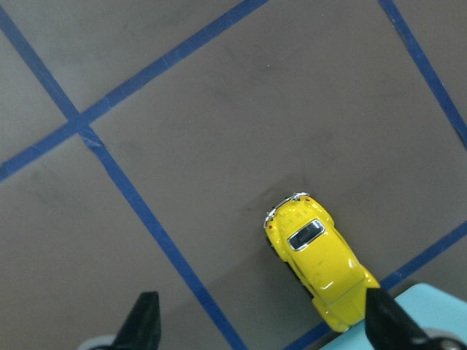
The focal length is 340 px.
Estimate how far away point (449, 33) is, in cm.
25.9
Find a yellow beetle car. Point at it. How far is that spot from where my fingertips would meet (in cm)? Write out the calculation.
Where the fingertips would meet: at (260, 299), depth ≈ 16.0 cm
Yellow beetle car: at (303, 236), depth ≈ 23.4 cm
Forward = object depth - fingertip depth = 23.4 - 16.0 = 7.4 cm
Right of the fingertips ≈ 3.5 cm
Down from the fingertips ≈ -1.6 cm
Total distance = sqrt(forward^2 + right^2 + down^2) = sqrt(7.4^2 + 3.5^2 + (-1.6)^2) = 8.3 cm
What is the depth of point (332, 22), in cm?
25.3
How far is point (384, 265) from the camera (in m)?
0.27
